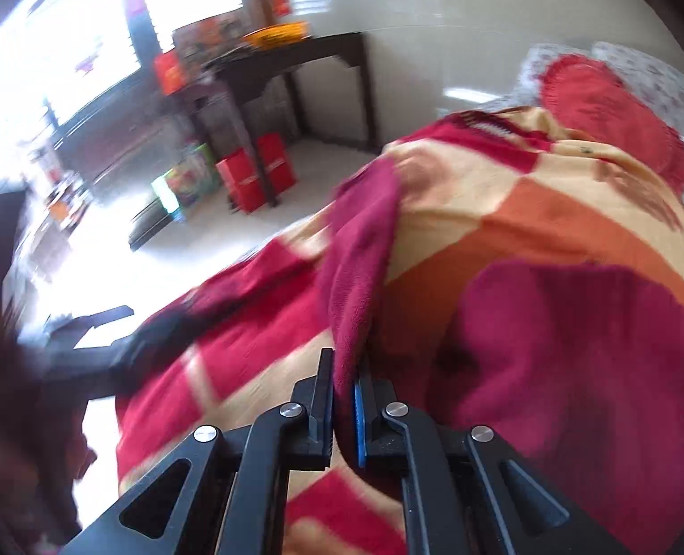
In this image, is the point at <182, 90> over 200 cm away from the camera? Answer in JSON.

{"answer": false}

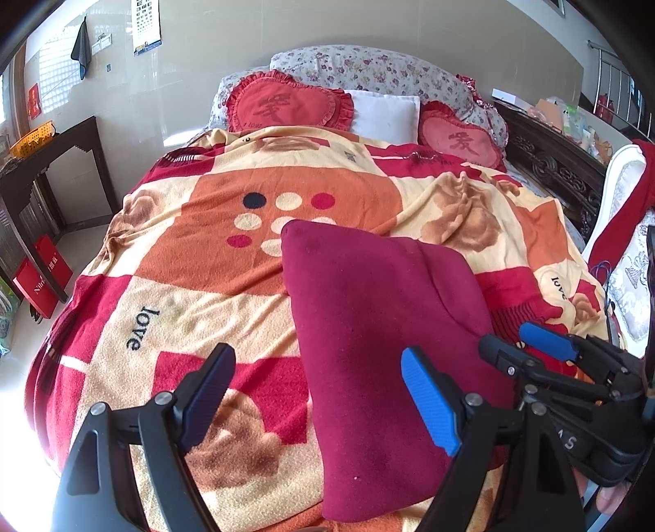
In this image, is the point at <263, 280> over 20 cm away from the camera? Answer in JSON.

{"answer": true}

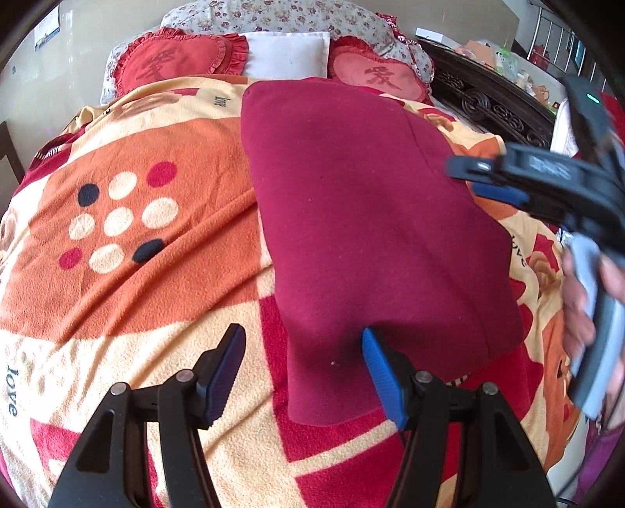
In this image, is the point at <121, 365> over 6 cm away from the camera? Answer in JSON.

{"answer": true}

